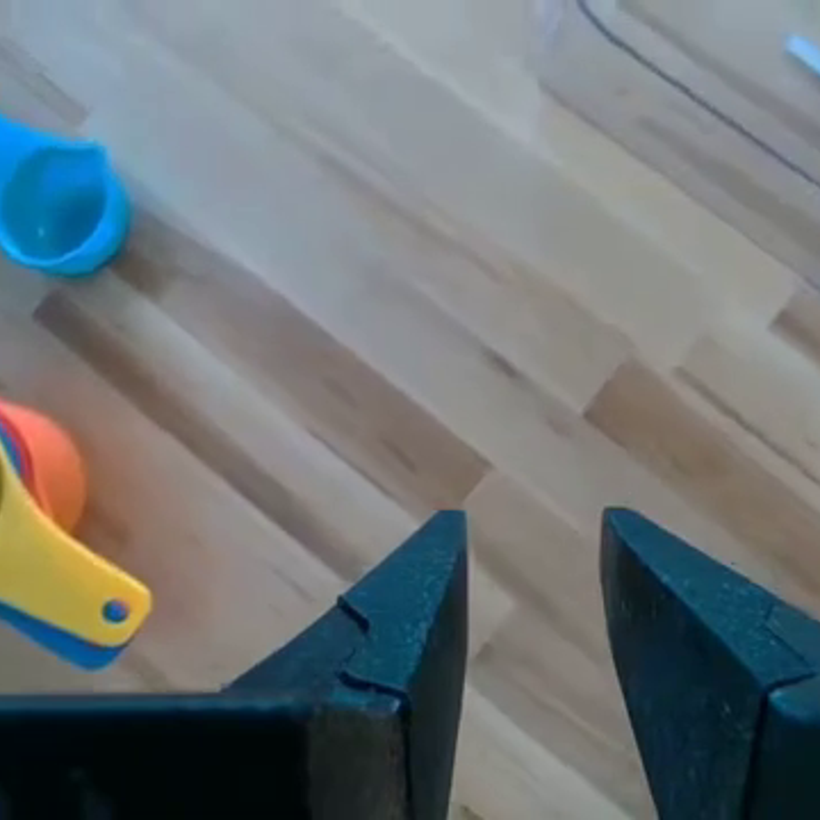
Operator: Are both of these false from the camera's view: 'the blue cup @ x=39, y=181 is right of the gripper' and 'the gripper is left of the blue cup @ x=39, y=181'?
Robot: yes
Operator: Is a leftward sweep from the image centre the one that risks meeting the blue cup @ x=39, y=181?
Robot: yes
